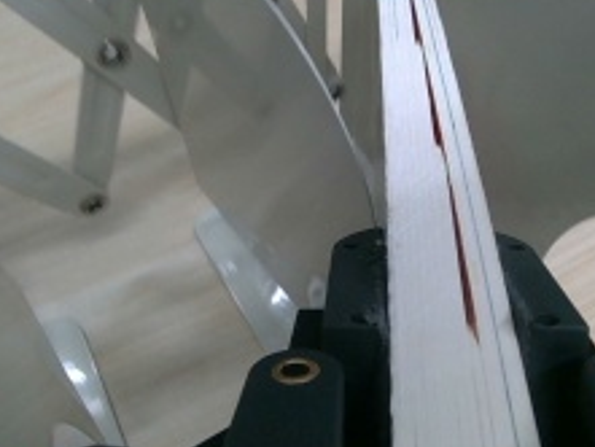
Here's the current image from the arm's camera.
Is the book @ <440, 362> or the surface at <119, 321> the nearer one? book @ <440, 362>
Is the surface at <49, 329> or the surface at <227, 44> the nearer one? surface at <227, 44>
Is the surface at <348, 305> or the surface at <278, 308> the nearer one? surface at <348, 305>
Is the surface at <114, 391> or the surface at <593, 98> the nearer one? surface at <593, 98>
How far apart, point to point, are the book @ <440, 362> and the surface at <278, 308>? [centimetres] Just the number. 16.9
What is the true 3D distance from the surface at <114, 391> to the surface at <119, 321>? [centimetres] Just the number. 2.7
So how far is the surface at <227, 44> from the surface at <348, 305>? [centimetres] Just the number. 8.0
